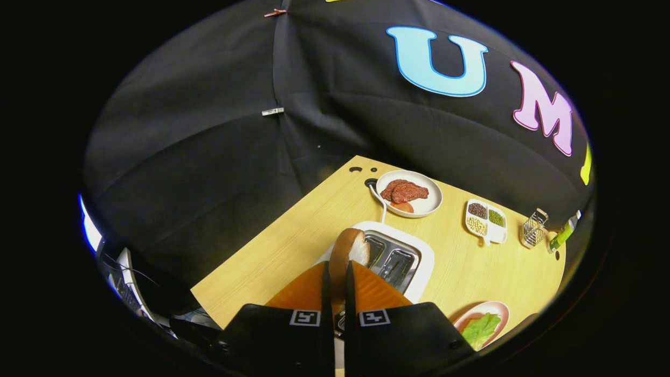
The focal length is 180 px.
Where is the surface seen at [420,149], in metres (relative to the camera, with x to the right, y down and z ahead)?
(0.310, -0.168, 0.577)

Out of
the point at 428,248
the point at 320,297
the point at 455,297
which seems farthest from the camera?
the point at 455,297

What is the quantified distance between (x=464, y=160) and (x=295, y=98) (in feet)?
2.451

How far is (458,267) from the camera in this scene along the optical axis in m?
0.285

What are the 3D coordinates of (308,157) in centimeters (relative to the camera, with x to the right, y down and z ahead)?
(-13.6, -18.1, 87.2)

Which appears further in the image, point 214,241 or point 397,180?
point 214,241

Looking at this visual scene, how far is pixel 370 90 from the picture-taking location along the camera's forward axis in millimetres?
541

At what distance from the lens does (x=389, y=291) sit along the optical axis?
0.090 m

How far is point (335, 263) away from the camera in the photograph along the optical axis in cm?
12.8

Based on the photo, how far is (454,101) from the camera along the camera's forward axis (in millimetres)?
395

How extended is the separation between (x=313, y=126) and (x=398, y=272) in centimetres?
75.6

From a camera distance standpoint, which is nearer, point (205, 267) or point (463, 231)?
point (463, 231)

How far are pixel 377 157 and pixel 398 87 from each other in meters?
0.350

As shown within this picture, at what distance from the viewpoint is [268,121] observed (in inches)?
26.97

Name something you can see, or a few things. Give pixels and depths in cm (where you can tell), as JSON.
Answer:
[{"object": "toaster", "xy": [416, 253], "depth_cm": 18.1}, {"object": "leafy greens", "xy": [481, 329]}, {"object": "pink plate", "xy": [500, 309]}]

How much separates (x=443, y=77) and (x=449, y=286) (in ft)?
2.124

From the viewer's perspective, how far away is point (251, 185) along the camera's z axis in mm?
717

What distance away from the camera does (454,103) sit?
0.401 m
